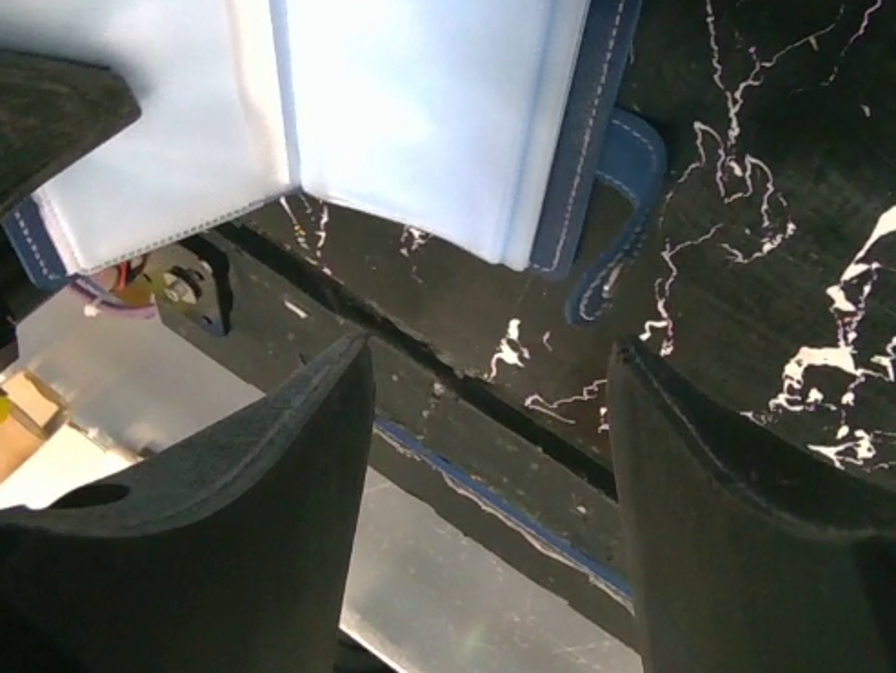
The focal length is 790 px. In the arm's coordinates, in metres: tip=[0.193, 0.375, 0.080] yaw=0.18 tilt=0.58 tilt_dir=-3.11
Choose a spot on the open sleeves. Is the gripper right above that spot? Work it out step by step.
Open sleeves: pixel (309, 55)
Where the gripper would land: (628, 167)
Offset right in the picture ≈ -0.076 m
Offset up in the picture ≈ 0.016 m
Picture right, in the arm's axes = (cos(yaw), sin(yaw)) = (cos(0.18), sin(0.18)) = (0.984, 0.179)
Picture up, in the arm's axes = (-sin(yaw), cos(yaw)) = (-0.179, 0.984)
Move = offset right * picture right + offset up * picture up = -0.076 * (0.984, 0.179) + 0.016 * (-0.179, 0.984) = (-0.078, 0.002) m
Target = tip + move = (0.193, 0.375) + (-0.078, 0.002) = (0.115, 0.377) m
Distance to move = sqrt((-0.078)^2 + 0.002^2) = 0.078 m
Lined up (within 0.02 m)? 0.078 >= 0.02, so no
